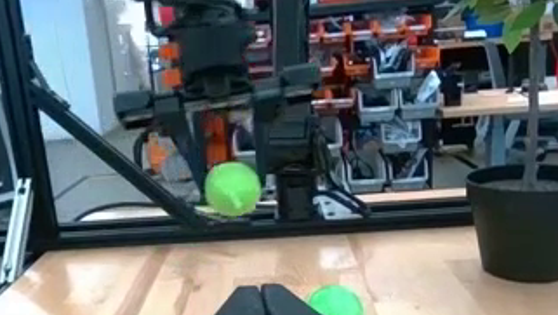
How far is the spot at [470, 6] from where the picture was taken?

approximately 573mm

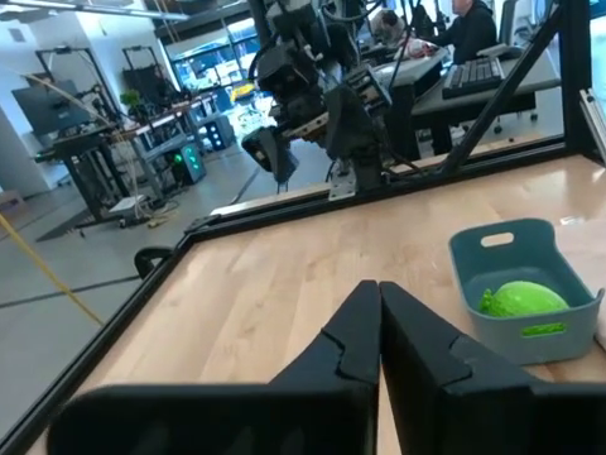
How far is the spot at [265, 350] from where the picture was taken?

approximately 445mm

